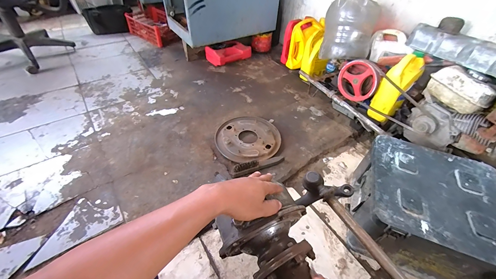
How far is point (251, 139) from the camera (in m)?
1.01
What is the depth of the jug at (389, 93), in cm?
100.2
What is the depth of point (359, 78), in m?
1.00
